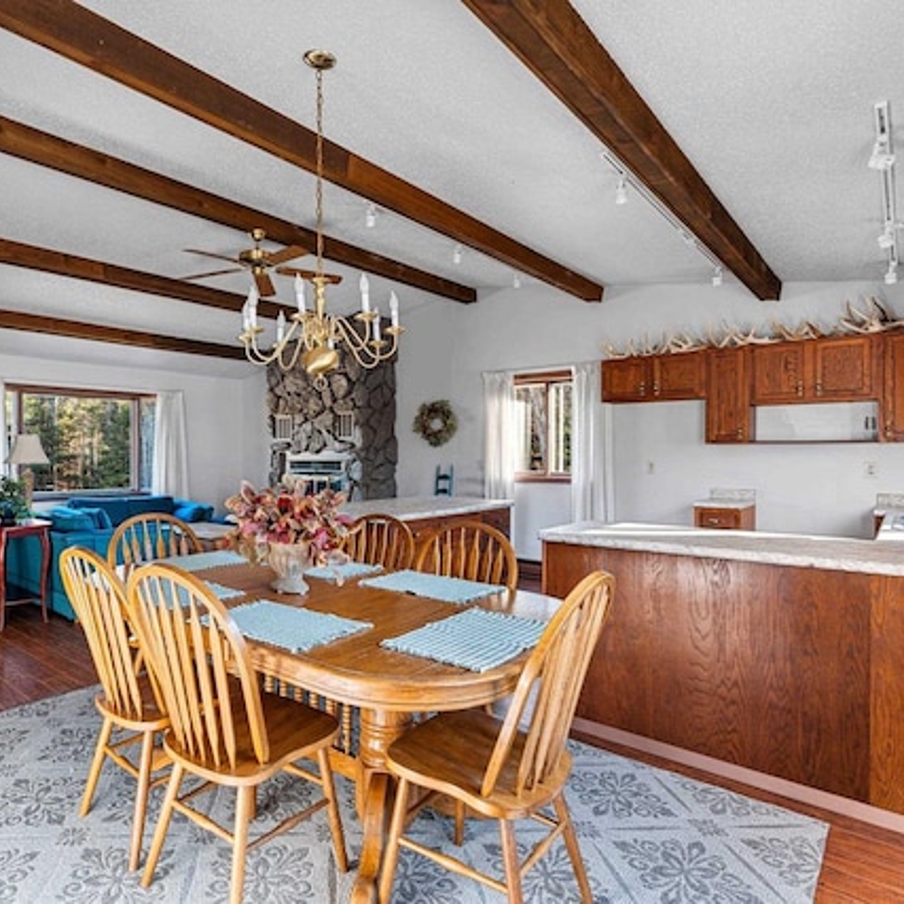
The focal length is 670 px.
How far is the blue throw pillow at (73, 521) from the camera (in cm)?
503.9
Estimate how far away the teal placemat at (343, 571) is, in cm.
273.4
